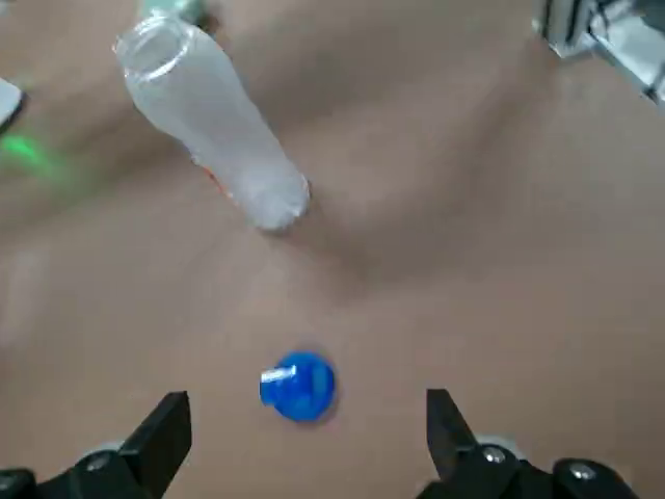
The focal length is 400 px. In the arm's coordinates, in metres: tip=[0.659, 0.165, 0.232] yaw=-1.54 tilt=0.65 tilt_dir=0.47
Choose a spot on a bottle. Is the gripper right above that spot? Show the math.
Bottle: pixel (181, 78)
Going straight down, the gripper lands at: (405, 424)
Offset right in the image ≈ -0.099 m
Offset up in the image ≈ 0.208 m
Image right, in the arm's axes = (cos(yaw), sin(yaw)) = (cos(-1.54), sin(-1.54)) = (0.031, -1.000)
Image up, in the arm's axes = (-sin(yaw), cos(yaw)) = (1.000, 0.031)
Move = offset right × image right + offset up × image up = -0.099 × (0.031, -1.000) + 0.208 × (1.000, 0.031) = (0.205, 0.105) m
New position = tip + move = (0.659, 0.165) + (0.205, 0.105) = (0.864, 0.270) m
Distance to move = √(0.205² + 0.105²) = 0.230 m
Lined up (within 0.02 m)? 0.230 ≥ 0.02, so no
